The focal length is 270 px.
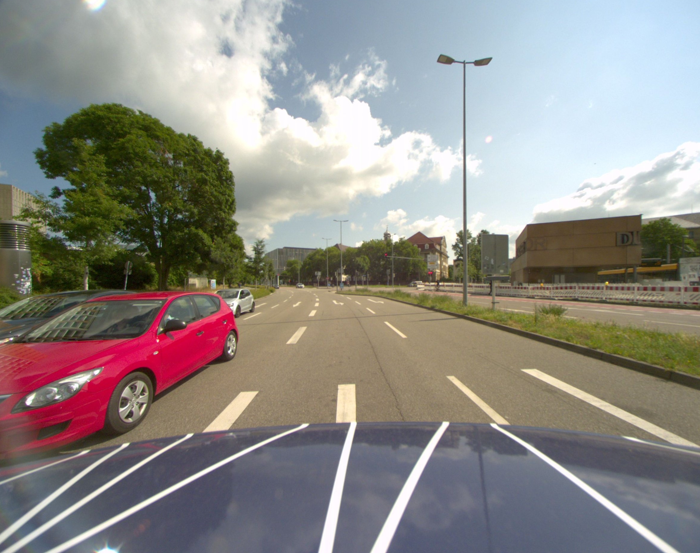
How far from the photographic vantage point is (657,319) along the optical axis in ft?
34.1

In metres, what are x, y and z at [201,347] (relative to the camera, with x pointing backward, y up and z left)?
(-4.46, -1.17, 2.43)

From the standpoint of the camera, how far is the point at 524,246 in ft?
107

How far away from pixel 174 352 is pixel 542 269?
3775cm

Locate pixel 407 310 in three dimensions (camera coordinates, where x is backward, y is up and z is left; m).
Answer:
(-14.76, -1.90, -3.16)

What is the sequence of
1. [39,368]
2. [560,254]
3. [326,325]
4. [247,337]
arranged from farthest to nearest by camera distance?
1. [560,254]
2. [326,325]
3. [247,337]
4. [39,368]

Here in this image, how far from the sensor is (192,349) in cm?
418

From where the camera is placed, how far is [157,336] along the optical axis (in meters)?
3.70

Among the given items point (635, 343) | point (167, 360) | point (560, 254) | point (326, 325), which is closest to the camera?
point (167, 360)

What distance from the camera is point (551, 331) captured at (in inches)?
305

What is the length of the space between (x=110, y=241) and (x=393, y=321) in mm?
10664

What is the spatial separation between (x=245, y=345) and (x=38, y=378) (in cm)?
521

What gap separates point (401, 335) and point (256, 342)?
4.30m

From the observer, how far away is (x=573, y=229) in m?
27.7

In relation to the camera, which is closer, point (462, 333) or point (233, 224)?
point (462, 333)

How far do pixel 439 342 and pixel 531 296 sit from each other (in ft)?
73.6

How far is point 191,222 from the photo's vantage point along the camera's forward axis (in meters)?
28.5

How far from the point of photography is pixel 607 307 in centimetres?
1491

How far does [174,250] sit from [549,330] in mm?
29734

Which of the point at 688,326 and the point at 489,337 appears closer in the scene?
the point at 489,337

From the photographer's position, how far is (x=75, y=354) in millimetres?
3056

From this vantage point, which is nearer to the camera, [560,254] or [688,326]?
[688,326]

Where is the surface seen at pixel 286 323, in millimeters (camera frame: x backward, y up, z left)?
(-11405, -2003, 2638)
